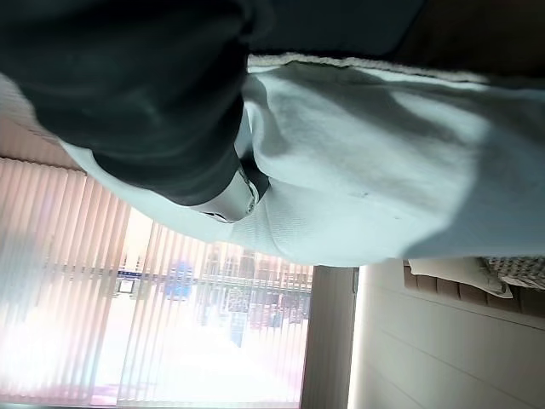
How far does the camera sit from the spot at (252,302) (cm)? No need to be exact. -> Around 188 cm.
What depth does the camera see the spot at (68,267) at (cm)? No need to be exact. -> Around 169 cm.
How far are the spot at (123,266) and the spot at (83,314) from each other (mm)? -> Around 386 mm.
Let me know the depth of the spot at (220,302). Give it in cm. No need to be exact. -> Around 185 cm.
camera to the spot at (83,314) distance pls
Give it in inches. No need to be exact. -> Around 67 in.
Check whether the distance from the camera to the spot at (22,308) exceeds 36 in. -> Yes.
